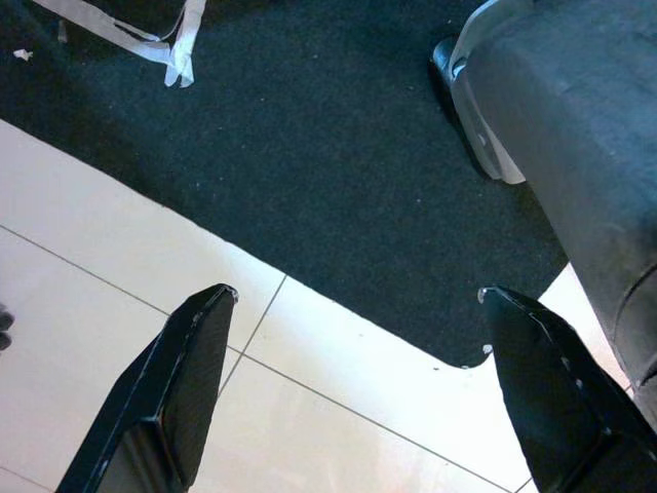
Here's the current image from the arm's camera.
[request] Which is the more faraway one, the surface at (403, 446) or the surface at (501, 259)?
A. the surface at (501, 259)
B. the surface at (403, 446)
[reply] B.
[request] Check which of the surface at (463, 370) and the surface at (394, 23) is farther from the camera.
A. the surface at (394, 23)
B. the surface at (463, 370)
[reply] B.
[request] Say which is more distant from the camera: the surface at (447, 192) or the surface at (169, 418).
A. the surface at (169, 418)
B. the surface at (447, 192)
[reply] B.
